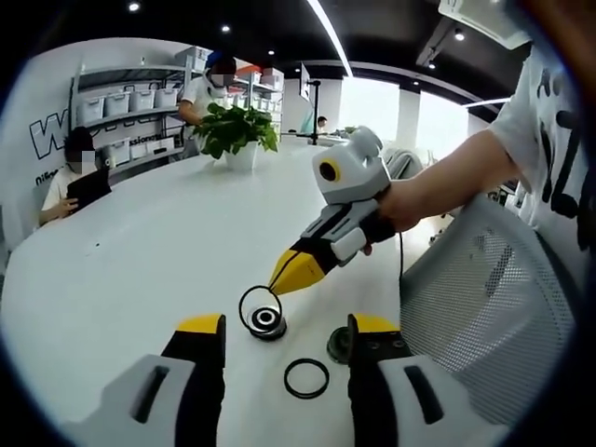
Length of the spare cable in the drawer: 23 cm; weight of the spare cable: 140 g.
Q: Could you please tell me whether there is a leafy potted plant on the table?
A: Yes, there is.
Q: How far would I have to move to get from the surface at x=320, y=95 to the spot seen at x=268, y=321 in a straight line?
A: 5820 mm
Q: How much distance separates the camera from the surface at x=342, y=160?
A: 191 mm
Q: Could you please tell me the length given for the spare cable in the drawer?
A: The spare cable in the drawer is given as 23 cm long.
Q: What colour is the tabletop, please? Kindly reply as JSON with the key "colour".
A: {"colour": "white"}
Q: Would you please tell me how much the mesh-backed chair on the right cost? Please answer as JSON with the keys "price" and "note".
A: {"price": null, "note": "I'm sorry, the price can't be told from the photo."}
